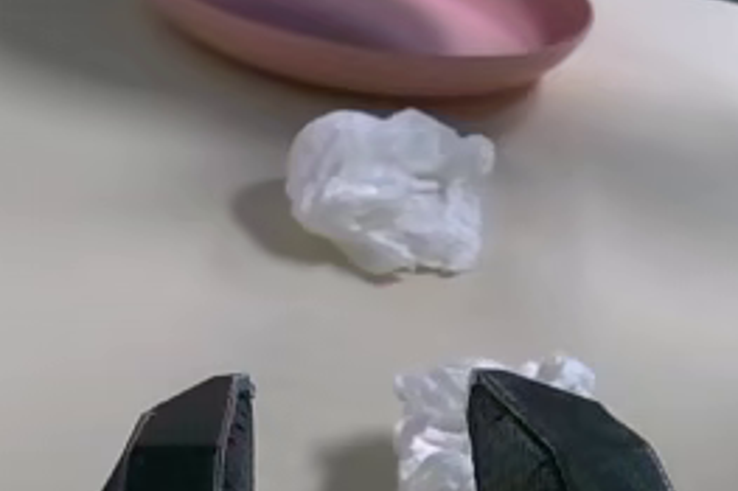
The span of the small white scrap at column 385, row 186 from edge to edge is 57 millimetres.
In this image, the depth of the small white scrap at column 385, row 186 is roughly 319 millimetres.
